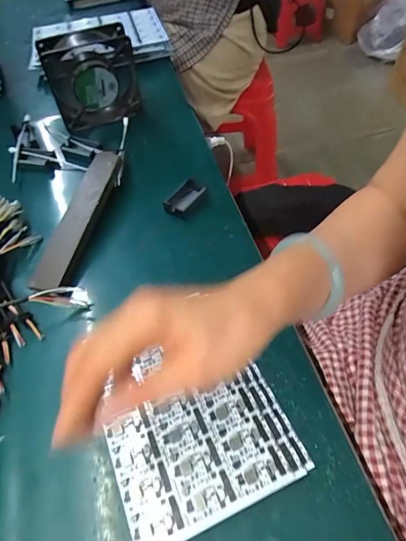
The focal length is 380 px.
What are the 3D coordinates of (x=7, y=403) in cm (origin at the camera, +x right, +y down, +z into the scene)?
(-17.5, 11.9, 33.7)

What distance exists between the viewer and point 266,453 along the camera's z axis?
28.3 cm

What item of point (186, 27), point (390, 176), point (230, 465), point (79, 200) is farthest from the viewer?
point (186, 27)

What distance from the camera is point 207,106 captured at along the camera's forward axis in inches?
42.22

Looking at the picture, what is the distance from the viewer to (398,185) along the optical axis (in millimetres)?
336

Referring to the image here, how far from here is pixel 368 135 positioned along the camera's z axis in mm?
1716

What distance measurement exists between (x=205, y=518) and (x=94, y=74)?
0.523 meters

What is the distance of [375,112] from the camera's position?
5.724 feet

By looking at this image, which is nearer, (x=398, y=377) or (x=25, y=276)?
(x=398, y=377)

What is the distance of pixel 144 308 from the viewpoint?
207 millimetres

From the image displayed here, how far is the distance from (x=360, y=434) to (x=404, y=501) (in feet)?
0.193

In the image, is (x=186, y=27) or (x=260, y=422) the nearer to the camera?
(x=260, y=422)

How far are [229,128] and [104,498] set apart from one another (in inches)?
61.33

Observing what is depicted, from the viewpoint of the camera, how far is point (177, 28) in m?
0.934

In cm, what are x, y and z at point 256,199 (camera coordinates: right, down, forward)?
(10.2, -13.5, 71.7)

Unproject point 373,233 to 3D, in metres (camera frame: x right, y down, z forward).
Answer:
(0.153, -0.033, 0.339)

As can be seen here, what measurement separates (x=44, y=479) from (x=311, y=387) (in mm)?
230

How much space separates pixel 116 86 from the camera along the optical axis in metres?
0.534

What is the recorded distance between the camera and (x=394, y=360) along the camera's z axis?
352mm

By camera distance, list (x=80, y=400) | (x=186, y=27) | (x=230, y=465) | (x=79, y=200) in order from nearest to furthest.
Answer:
(x=80, y=400) → (x=230, y=465) → (x=79, y=200) → (x=186, y=27)

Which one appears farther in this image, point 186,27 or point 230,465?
point 186,27

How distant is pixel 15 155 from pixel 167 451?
1.440ft

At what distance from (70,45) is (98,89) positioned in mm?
62
